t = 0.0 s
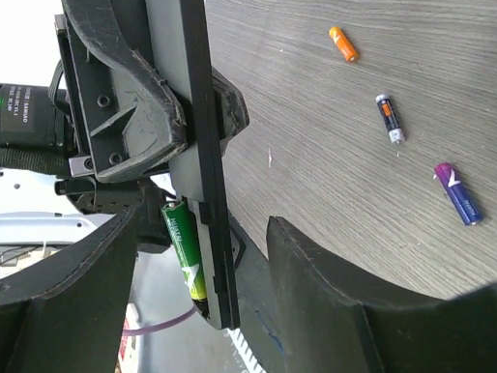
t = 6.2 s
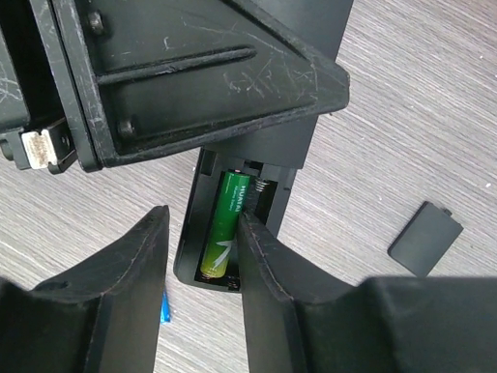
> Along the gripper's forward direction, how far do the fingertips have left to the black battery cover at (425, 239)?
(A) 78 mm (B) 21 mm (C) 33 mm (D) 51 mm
(A)
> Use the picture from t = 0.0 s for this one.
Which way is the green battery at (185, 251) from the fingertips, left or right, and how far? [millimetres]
Left 6 mm.
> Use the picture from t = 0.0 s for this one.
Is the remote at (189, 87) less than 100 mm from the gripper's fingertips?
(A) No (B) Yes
(B)
